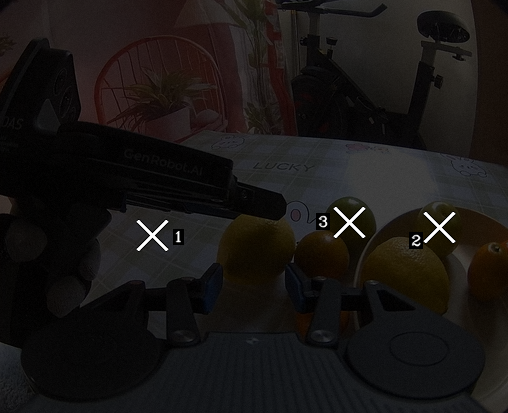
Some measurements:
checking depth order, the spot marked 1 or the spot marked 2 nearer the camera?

The spot marked 2

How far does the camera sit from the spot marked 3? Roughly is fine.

17 cm

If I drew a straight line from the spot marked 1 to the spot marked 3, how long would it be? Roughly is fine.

22 cm

